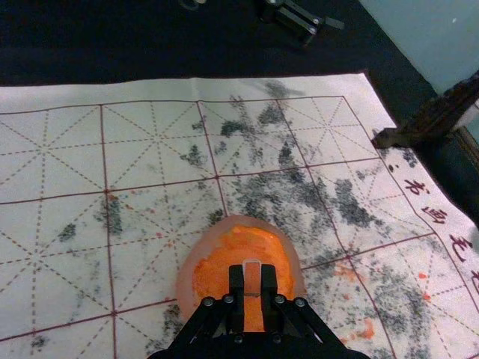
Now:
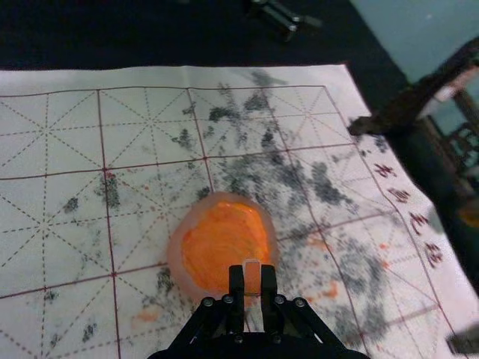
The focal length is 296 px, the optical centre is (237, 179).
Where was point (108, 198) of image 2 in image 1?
[110, 224]
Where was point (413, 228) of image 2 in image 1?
[455, 253]
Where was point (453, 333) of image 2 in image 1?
out of view
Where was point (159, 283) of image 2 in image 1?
[166, 323]
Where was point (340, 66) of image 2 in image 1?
[360, 75]
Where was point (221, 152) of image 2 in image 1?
[234, 170]
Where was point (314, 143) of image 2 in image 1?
[336, 158]
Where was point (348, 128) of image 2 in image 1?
[372, 141]
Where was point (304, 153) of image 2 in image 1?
[326, 169]
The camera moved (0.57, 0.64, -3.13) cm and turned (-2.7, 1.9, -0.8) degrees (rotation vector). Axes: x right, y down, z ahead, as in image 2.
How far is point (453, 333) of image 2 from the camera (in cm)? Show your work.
Same point in image 1: out of view, so can't triangulate
Depth ≈ 27.9 cm
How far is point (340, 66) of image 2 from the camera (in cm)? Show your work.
Same point in image 1: (360, 75)
Lens distortion: small
Without the rotation = (360, 75) rotated by (2.7, -1.9, 0.8) degrees = (352, 62)
Parallax in x = 352 - 340 = 12 px
Pixels from centre = 352 - 237 = 115 px
Depth = (focal length × move right - pixels from centre × move ahead) / parallax = (296 × 0.57 - 115 × (-3.13)) / 12 = (168.72 - (-359.95)) / 12 = 528.67 / 12 = 44.1 cm
